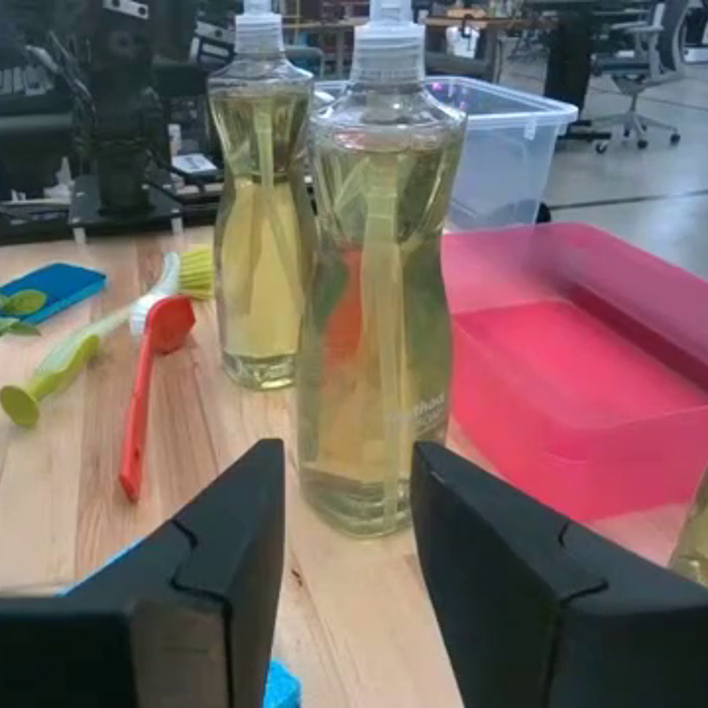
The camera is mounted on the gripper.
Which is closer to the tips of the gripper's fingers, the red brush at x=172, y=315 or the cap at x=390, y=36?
cap
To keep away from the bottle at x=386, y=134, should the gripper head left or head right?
left
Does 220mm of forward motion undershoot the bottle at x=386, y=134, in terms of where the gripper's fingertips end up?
no
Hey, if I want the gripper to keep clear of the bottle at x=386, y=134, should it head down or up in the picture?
down
